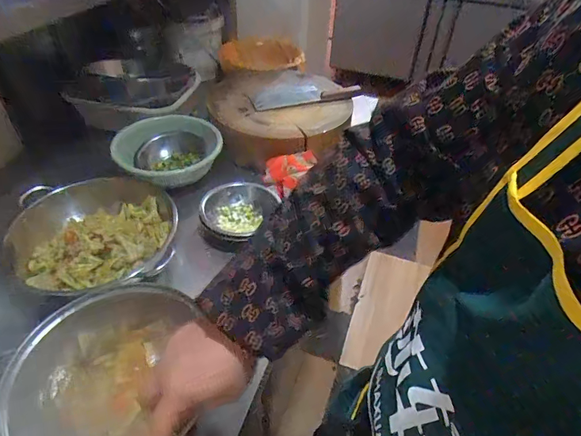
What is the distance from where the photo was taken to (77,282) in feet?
2.188

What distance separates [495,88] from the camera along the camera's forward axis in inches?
11.36

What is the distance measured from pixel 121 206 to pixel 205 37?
785 millimetres

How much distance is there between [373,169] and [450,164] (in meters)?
0.064

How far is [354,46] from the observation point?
121.0 centimetres

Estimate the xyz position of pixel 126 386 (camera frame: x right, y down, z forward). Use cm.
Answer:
(-21.6, 22.3, 51.5)

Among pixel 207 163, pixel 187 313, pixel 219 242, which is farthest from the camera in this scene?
pixel 207 163

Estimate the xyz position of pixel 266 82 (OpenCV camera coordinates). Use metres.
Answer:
(-0.074, -0.422, 1.216)

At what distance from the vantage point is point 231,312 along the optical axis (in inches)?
13.11

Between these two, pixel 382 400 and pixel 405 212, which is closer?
pixel 382 400

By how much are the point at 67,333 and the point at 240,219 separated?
386 millimetres

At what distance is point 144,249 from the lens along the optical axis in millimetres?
747

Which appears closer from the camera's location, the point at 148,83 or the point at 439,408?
the point at 439,408

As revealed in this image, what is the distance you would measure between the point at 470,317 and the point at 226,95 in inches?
38.10

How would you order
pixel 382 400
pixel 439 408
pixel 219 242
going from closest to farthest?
pixel 439 408 → pixel 382 400 → pixel 219 242

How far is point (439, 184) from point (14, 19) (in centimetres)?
74.6

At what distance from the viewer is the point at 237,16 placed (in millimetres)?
1436

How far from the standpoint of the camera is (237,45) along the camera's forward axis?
1.291m

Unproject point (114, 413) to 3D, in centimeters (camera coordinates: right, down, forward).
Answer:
(-22.8, 25.4, 50.5)

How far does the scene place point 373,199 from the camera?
35.7cm

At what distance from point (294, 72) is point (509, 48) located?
102.9 cm

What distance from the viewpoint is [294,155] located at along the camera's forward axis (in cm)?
94.9

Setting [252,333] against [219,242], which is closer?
[252,333]
